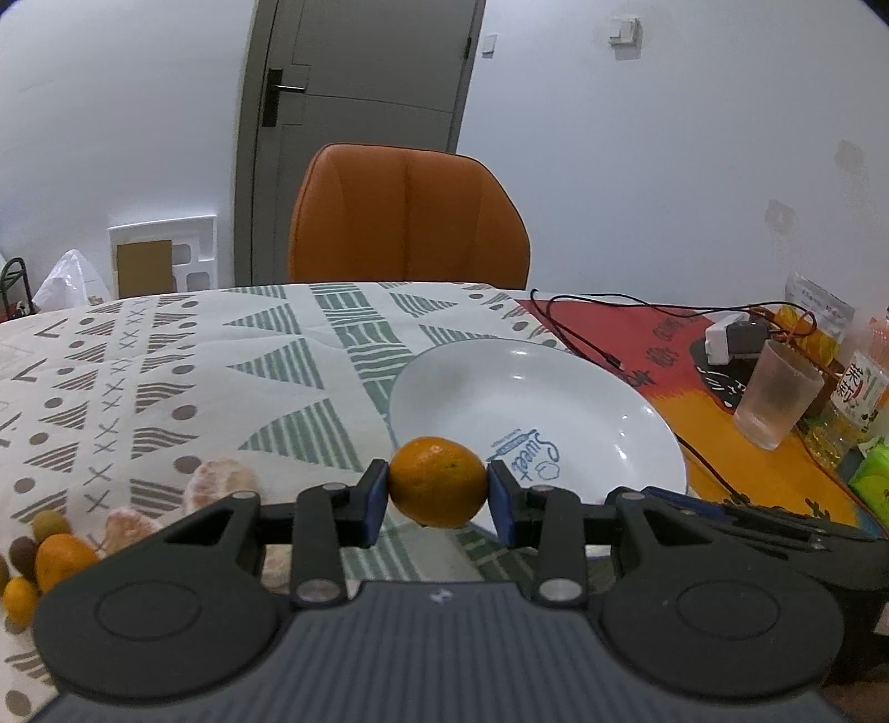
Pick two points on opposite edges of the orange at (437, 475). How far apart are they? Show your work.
Physical size ≈ 3.1 cm
Edges: (437, 437), (437, 526)
Size in the image = 526 - 437 = 89 px
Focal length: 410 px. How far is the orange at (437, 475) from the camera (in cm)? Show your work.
Distance from the camera = focal length * physical size / size in the image = 410 * 3.1 / 89 = 14.3 cm
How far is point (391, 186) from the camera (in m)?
0.695
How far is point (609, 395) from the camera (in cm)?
31.4
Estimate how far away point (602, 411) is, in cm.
31.0
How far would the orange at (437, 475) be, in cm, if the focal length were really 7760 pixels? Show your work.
Distance from the camera = focal length * physical size / size in the image = 7760 * 3.1 / 89 = 270.3 cm
